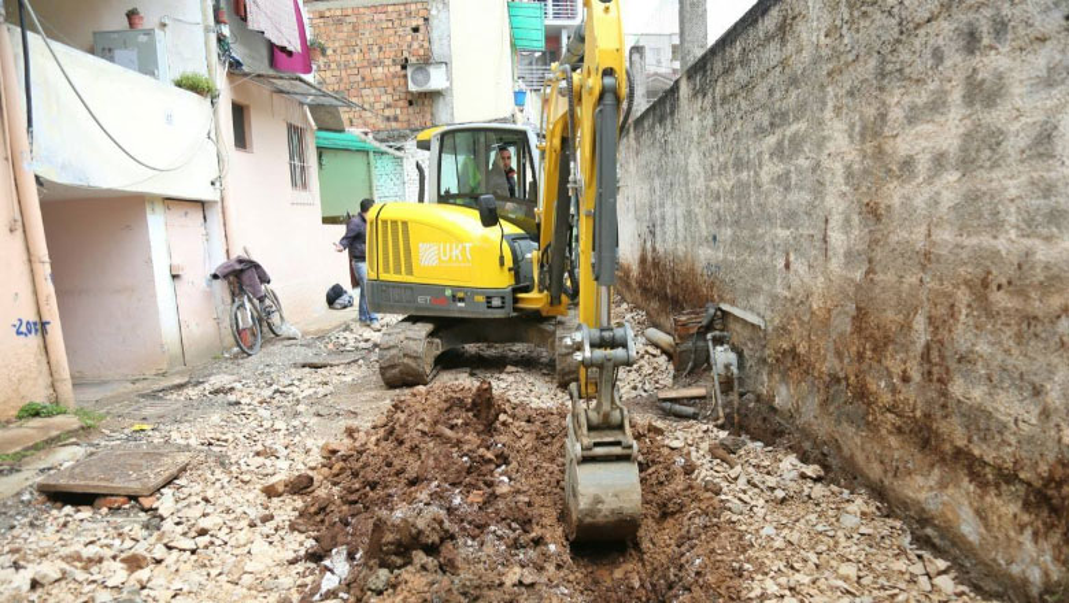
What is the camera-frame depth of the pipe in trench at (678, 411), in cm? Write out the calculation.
Edge pixels: (657, 405), (699, 415)
Actual size across the line of sight ≈ 33.2 cm
Apparent size = √((699 - 657)² + (415 - 405)²) = 43 px
Focal length ≈ 670 px
Distance = focal length × actual size / apparent size = 670 × 33.2 / 43 = 517.3 cm
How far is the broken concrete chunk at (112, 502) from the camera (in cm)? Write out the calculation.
Edge pixels: (93, 502), (130, 502)
Actual size across the line of sight ≈ 20.6 cm
Apparent size = 130 - 93 = 37 px
Distance = focal length × actual size / apparent size = 670 × 20.6 / 37 = 373.0 cm
